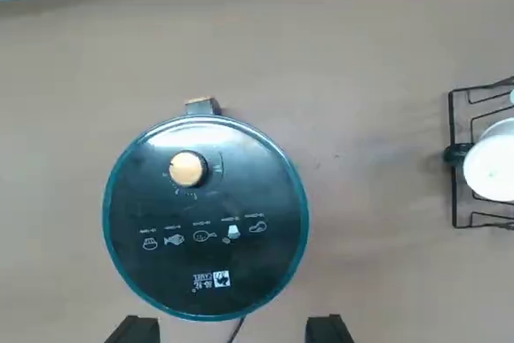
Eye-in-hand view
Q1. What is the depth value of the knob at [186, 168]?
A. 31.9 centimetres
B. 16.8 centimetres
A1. A

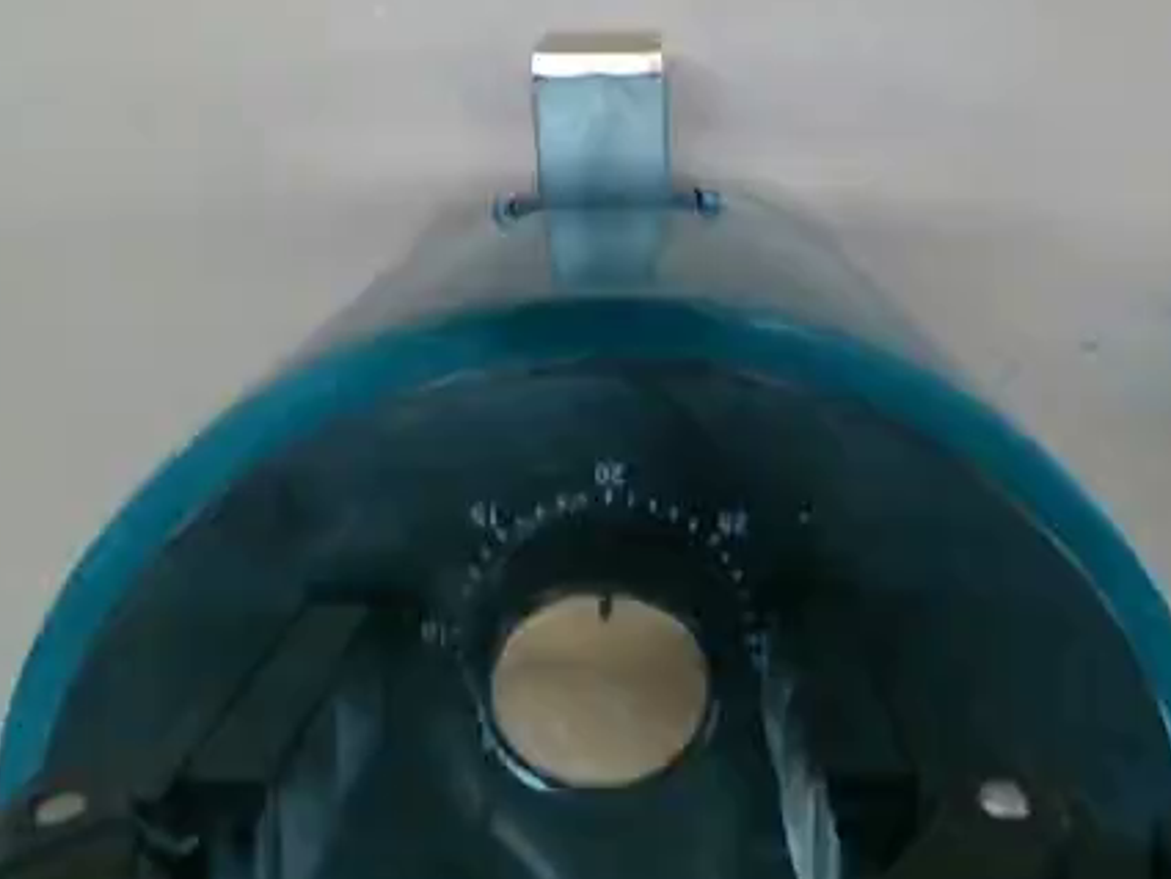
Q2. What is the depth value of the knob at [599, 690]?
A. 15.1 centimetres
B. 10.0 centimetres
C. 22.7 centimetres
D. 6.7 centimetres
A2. A

